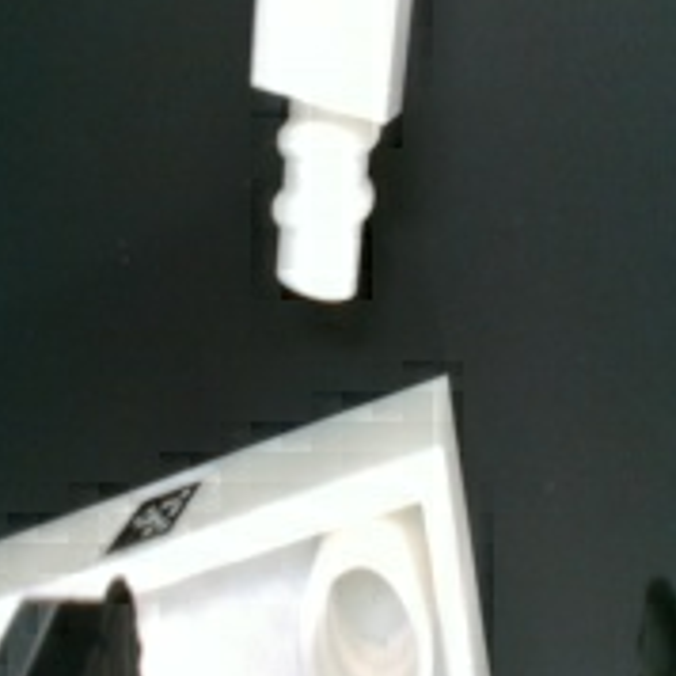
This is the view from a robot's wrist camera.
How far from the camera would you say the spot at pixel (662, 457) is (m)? It's about 0.153 m away.
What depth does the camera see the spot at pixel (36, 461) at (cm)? Roughly 19.3 cm.
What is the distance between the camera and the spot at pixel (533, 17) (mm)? Somewhere near 145 mm.
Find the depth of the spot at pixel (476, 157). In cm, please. 15.2 cm or so.
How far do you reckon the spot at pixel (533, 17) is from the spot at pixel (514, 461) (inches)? Best guess: 2.5 in.
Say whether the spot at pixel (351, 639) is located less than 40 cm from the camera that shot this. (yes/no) Yes.
